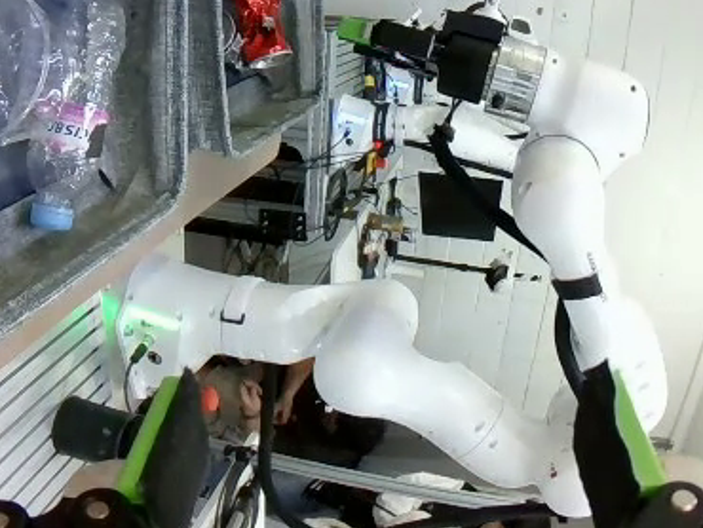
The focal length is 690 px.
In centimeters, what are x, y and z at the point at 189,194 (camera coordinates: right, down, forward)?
(-18.4, -7.7, 76.4)

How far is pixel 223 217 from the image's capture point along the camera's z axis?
2.13 meters

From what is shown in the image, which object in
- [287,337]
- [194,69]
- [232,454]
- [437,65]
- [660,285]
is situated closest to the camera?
[194,69]

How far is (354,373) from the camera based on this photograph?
0.81m

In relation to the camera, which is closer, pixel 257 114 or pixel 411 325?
pixel 257 114

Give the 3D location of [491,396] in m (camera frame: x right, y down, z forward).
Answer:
(0.178, 0.171, 0.864)

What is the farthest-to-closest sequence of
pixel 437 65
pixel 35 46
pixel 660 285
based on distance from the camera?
pixel 660 285 → pixel 437 65 → pixel 35 46

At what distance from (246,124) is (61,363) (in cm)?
37.7

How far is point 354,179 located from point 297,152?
229 millimetres

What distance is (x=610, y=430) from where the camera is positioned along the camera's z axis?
4.73 inches

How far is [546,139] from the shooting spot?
687 millimetres

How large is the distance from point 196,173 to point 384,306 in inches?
11.58

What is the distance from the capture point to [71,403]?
32.44 inches

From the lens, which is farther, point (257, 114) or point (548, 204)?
point (257, 114)

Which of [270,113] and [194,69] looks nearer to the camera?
[194,69]

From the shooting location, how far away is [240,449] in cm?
120.7

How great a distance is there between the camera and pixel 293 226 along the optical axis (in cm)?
214.2

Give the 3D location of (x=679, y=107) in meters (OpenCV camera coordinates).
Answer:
(1.695, -0.784, 3.217)

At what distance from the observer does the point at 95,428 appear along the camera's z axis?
815 millimetres

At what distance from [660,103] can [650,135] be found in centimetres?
17.8

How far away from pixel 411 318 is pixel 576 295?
0.929 feet

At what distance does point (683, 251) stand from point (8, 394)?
3.57 metres

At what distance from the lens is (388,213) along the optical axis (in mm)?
2822
